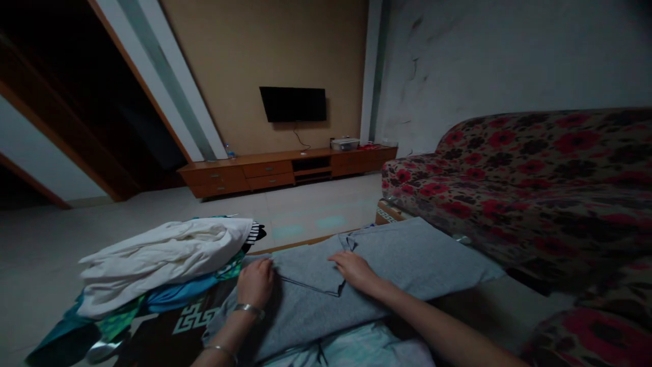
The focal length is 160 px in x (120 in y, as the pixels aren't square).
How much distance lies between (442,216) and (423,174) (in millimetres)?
447

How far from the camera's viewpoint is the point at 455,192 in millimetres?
939

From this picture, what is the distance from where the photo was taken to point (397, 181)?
1.259 metres

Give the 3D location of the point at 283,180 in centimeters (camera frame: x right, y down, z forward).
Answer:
(-53.9, -13.9, 190.6)

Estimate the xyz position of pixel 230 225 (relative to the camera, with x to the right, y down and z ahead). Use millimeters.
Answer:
(-331, 165, 535)

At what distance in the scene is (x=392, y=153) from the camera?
239.5 cm

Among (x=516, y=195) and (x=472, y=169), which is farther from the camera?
(x=472, y=169)

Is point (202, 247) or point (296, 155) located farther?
point (296, 155)

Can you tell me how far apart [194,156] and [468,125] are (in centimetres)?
263.1

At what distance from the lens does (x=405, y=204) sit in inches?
49.76

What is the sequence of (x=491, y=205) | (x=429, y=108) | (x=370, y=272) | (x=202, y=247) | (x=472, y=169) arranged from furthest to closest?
(x=429, y=108) → (x=472, y=169) → (x=491, y=205) → (x=202, y=247) → (x=370, y=272)

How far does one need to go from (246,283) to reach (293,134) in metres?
2.102

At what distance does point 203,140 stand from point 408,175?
2022 millimetres

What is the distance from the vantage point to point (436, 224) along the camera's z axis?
1.120 metres

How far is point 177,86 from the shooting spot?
133.3 cm

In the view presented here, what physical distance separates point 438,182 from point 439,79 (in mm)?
1428

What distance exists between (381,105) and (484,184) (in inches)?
74.25

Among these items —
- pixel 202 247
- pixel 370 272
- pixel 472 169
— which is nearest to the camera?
pixel 370 272

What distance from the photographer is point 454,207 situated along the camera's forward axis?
903mm

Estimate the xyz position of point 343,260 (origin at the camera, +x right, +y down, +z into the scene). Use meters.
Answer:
(0.036, 0.225, 0.377)

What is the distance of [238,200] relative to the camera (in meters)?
1.897

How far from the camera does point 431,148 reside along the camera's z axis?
1883 millimetres
